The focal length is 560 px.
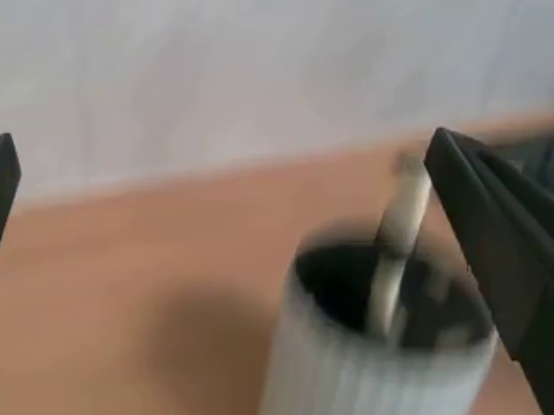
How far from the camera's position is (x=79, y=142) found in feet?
2.58

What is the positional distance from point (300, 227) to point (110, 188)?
271 mm

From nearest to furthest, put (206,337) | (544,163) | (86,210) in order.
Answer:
1. (206,337)
2. (86,210)
3. (544,163)

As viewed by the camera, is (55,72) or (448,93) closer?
(55,72)

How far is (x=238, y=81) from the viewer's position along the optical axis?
2.810 feet

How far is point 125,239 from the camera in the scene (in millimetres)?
682

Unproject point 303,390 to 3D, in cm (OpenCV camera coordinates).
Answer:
(1.7, 13.0, 41.3)

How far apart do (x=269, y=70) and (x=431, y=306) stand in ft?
1.87

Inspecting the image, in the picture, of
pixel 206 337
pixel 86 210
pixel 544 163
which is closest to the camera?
pixel 206 337

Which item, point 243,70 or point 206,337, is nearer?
point 206,337

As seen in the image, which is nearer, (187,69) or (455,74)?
(187,69)

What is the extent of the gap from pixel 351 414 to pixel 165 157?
0.57 meters

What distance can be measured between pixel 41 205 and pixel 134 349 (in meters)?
0.28

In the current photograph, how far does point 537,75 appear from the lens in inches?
46.50

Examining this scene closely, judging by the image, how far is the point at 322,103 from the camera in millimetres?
971

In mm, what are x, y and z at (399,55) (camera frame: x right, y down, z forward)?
(207, -265, 989)

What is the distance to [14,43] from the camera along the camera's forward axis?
653 mm

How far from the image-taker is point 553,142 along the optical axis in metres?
1.07

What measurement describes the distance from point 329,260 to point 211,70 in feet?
1.62

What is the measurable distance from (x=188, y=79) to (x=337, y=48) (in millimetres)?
259

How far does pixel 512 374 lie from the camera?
61.0cm

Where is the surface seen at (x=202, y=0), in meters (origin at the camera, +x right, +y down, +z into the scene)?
(-0.103, -0.287, 0.746)

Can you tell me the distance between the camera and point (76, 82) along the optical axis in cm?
72.9
